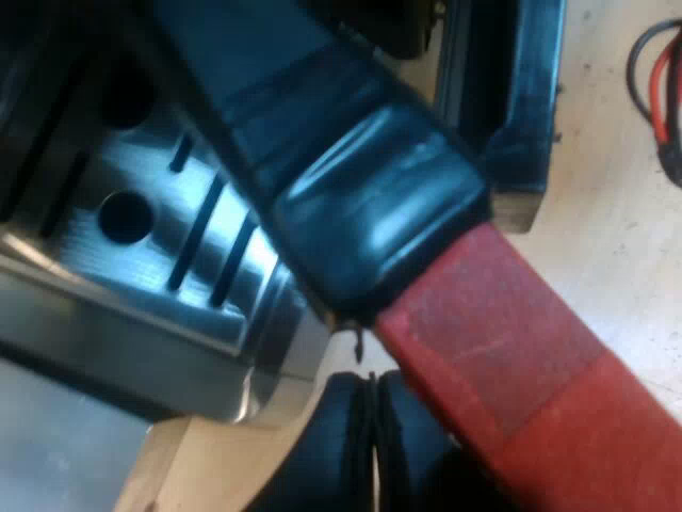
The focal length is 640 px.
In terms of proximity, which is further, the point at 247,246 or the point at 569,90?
the point at 569,90

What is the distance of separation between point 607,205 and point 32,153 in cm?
22.5

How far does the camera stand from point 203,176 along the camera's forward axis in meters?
0.220

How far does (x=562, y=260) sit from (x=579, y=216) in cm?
2.1

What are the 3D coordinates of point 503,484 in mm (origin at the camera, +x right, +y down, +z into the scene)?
(18, 24, 75)

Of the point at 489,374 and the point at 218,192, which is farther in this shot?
the point at 218,192

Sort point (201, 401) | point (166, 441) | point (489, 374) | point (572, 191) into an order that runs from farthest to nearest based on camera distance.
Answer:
point (572, 191)
point (166, 441)
point (201, 401)
point (489, 374)

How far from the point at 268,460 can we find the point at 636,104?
21.8 cm

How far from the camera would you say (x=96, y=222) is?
8.57 inches

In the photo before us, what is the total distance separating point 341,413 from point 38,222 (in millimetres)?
163

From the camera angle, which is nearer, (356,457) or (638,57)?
(356,457)

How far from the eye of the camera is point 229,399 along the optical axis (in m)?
0.209

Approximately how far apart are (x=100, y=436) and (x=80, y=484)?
0.016 meters

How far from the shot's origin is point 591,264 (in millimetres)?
272

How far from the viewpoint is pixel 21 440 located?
8.32 inches

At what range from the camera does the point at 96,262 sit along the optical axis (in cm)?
21.5

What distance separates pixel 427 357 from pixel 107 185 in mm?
174

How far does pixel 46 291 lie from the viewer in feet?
0.704

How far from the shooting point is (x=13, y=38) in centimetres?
22.8

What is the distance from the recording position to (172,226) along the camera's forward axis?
217 millimetres

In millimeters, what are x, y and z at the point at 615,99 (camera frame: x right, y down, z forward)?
(116, -75, 284)

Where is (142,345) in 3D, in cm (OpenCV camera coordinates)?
(-6.7, 2.4, 21.1)

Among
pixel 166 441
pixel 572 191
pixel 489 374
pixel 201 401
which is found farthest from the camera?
pixel 572 191
